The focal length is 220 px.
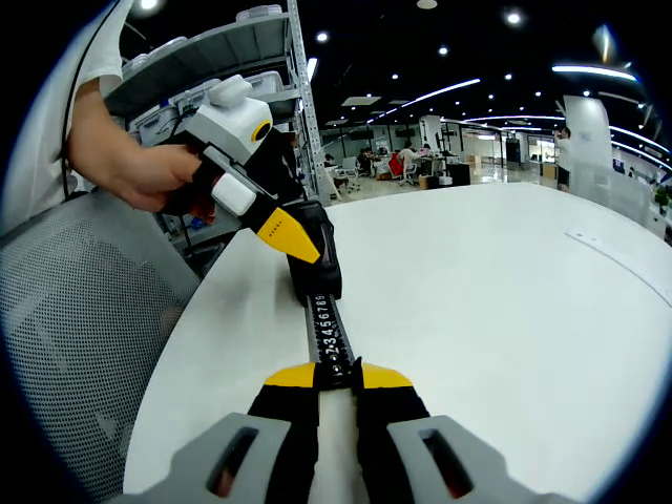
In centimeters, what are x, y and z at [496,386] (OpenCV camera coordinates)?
(9.1, 7.5, 9.0)

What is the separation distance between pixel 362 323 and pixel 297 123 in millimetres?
1589

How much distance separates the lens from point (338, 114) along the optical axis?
5.406m

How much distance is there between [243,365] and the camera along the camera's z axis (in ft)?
0.462

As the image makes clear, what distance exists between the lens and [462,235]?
28.4cm

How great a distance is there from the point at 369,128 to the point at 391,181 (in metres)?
1.801

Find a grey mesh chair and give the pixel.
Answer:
[84, 347]

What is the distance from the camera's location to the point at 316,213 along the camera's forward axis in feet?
0.644

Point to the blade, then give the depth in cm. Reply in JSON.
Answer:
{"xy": [329, 334], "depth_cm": 14.9}

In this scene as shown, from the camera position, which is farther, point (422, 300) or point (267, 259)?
point (267, 259)

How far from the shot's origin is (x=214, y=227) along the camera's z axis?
97.6 cm

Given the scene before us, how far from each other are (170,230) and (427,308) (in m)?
1.503

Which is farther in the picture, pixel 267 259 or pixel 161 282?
pixel 267 259

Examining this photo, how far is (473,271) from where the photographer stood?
201 mm

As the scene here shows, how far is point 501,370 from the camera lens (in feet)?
0.322

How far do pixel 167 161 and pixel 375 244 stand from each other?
0.271m

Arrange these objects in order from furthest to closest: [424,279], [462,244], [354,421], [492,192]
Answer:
[492,192]
[462,244]
[424,279]
[354,421]

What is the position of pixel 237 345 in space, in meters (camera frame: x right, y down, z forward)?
(-0.085, 0.072, 0.162)

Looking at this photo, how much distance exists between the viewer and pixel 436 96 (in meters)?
4.265
